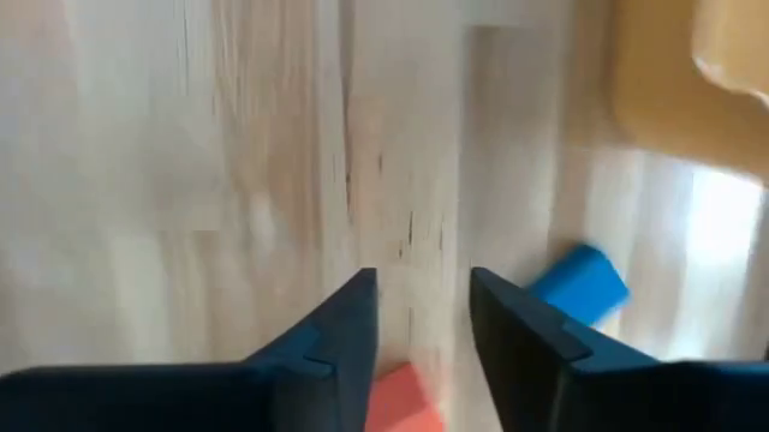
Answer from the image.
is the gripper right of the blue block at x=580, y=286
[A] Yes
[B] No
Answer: [B] No
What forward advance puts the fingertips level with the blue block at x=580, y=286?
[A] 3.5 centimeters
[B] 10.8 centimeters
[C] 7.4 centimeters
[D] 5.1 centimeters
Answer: [D] 5.1 centimeters
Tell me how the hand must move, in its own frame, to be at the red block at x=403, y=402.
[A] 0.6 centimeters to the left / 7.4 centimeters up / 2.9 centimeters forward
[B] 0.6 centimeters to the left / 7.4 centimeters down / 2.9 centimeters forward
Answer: [B] 0.6 centimeters to the left / 7.4 centimeters down / 2.9 centimeters forward
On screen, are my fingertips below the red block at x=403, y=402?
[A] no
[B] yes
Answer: [A] no
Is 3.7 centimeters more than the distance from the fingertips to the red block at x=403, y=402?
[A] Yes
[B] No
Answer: [B] No
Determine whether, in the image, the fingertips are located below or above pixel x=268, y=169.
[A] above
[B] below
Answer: [B] below
